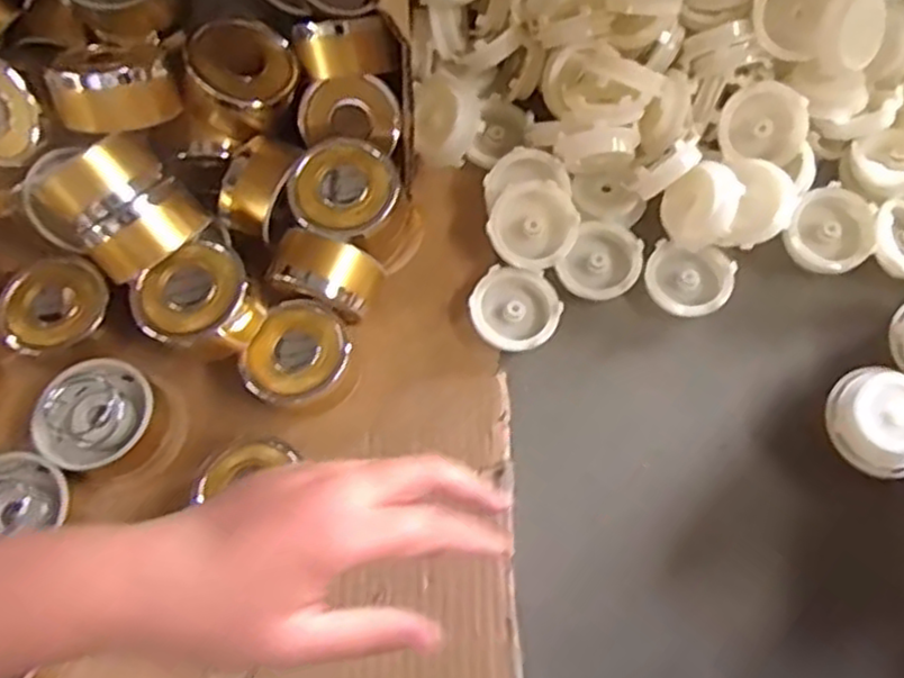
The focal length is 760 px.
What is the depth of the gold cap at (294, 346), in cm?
47.9
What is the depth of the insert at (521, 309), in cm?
50.2
